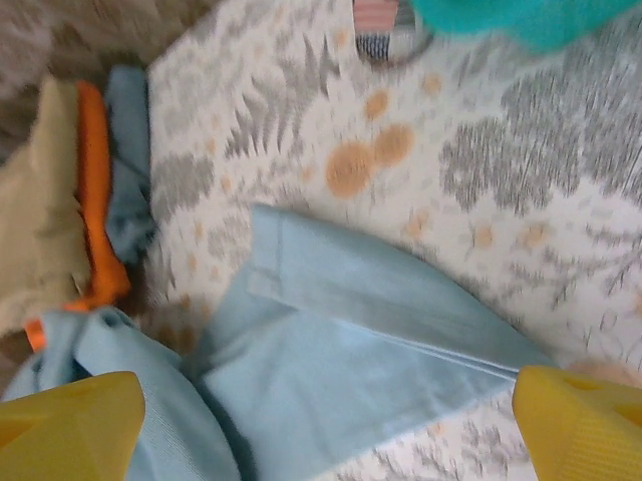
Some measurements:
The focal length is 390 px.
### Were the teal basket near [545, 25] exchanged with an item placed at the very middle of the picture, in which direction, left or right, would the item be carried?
right

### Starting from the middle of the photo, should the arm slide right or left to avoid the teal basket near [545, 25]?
left

